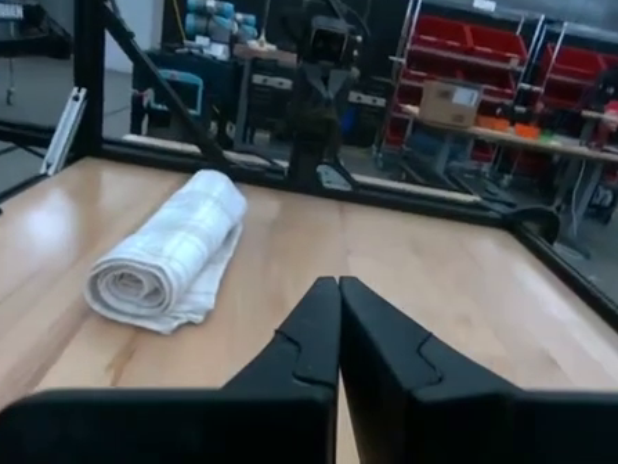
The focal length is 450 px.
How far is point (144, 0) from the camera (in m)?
4.070
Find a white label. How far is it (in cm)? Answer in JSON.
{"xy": [483, 4], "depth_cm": 407.4}
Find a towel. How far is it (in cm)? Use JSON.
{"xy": [155, 279], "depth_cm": 35.6}
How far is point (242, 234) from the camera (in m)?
0.565
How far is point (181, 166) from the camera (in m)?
0.740
